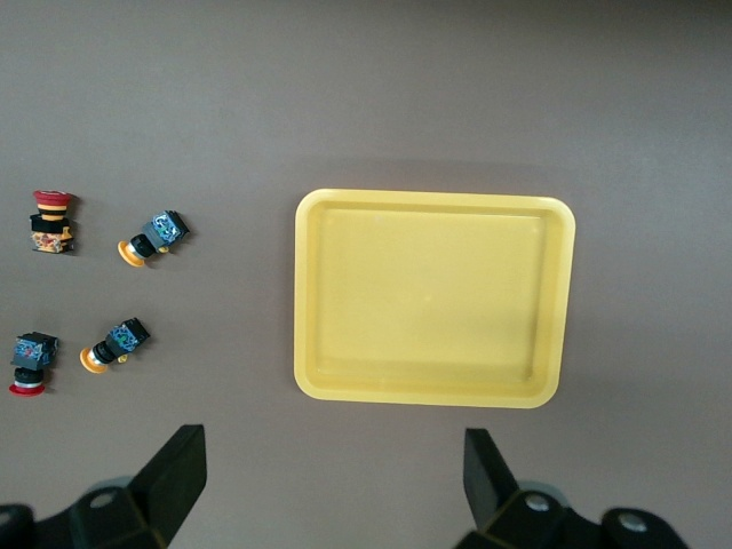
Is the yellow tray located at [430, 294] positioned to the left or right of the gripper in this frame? right
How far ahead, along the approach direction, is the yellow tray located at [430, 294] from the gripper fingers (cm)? 40.6
